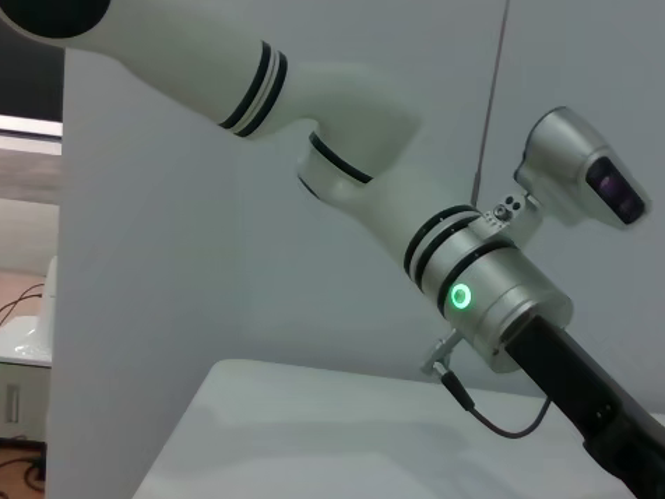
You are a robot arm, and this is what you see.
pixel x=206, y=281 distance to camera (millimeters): 831
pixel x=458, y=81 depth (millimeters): 776
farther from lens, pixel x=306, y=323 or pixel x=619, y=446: pixel x=306, y=323
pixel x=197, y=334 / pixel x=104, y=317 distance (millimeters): 94
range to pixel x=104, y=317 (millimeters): 847
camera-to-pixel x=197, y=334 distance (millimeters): 845
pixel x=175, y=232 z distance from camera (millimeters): 821
